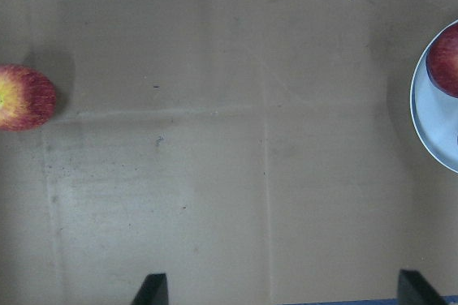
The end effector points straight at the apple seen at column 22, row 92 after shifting 0.235 metres to the left and 0.090 metres up.
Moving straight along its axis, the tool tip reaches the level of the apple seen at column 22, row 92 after 0.211 metres.
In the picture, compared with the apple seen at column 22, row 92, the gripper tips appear lower.
